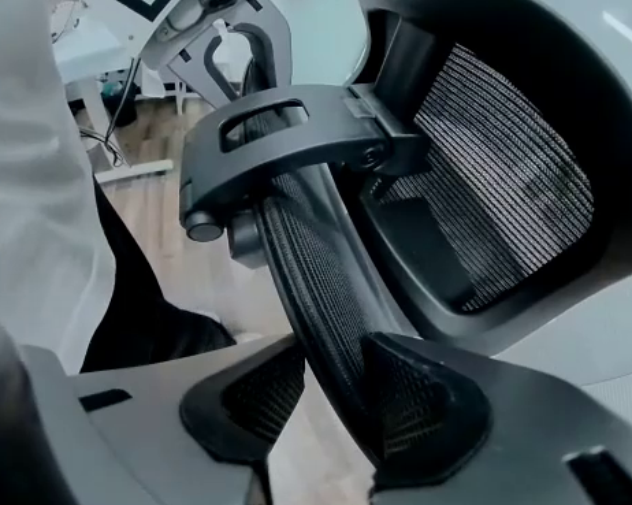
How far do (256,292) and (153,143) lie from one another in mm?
1101

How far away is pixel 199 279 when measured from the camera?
0.803m

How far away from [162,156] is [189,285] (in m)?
0.778

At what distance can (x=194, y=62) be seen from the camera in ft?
0.386

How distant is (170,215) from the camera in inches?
34.01

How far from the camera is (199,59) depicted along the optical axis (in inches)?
4.61

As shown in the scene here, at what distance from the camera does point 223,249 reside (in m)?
0.881

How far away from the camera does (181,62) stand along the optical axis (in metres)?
0.113

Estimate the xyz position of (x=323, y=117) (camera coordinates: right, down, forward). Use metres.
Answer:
(0.003, -0.080, 0.107)

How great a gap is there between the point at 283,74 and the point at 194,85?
0.270 ft

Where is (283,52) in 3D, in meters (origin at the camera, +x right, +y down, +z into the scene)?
(-0.034, -0.177, 0.136)

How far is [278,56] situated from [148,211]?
103.6 cm

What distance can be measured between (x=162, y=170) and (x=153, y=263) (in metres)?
0.510

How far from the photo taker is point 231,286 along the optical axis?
83.3 cm

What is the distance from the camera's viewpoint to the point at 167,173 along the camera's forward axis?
3.078 ft

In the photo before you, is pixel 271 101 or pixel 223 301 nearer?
pixel 271 101

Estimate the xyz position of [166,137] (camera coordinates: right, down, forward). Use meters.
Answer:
(-0.947, -0.678, 1.023)

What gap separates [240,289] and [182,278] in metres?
0.243

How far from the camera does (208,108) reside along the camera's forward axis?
1229 millimetres
